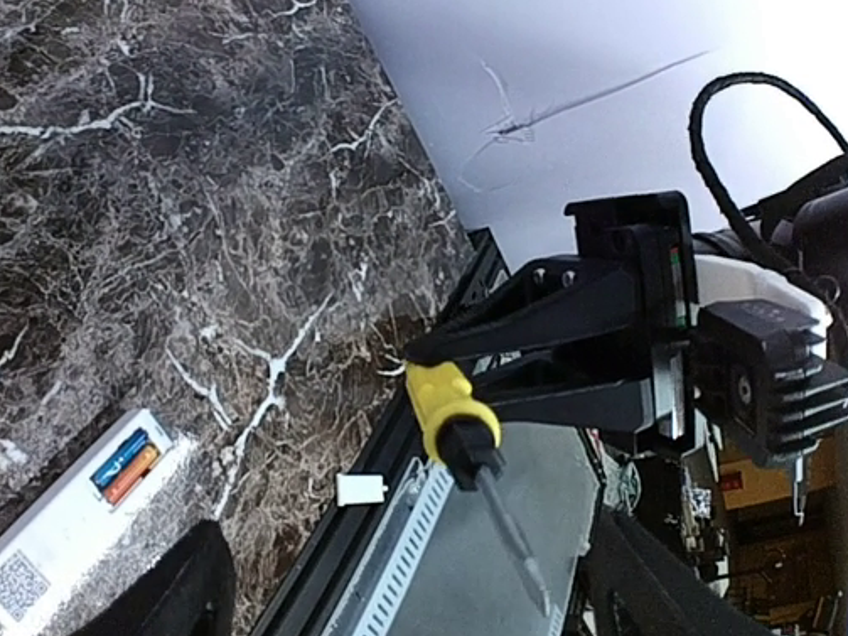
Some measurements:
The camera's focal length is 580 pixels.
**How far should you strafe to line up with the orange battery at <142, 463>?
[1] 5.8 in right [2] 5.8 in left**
[2] 5.8 in left

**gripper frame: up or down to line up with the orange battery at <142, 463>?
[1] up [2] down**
[2] down

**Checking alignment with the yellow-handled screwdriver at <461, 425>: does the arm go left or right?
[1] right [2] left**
[1] right

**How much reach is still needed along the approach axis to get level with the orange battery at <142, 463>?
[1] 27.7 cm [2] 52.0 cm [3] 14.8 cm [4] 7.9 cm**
[3] 14.8 cm

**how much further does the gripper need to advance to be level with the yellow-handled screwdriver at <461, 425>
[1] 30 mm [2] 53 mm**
[2] 53 mm

